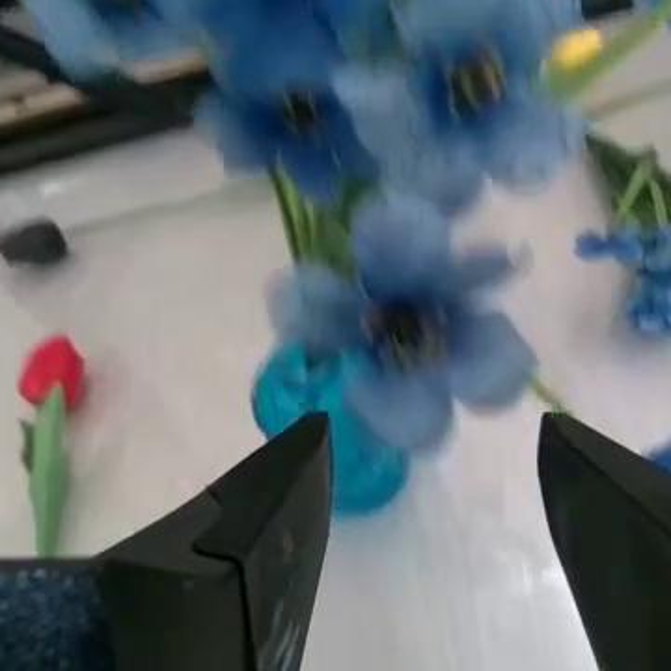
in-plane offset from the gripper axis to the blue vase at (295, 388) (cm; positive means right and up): [-4.7, -5.2]
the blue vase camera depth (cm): 25.2
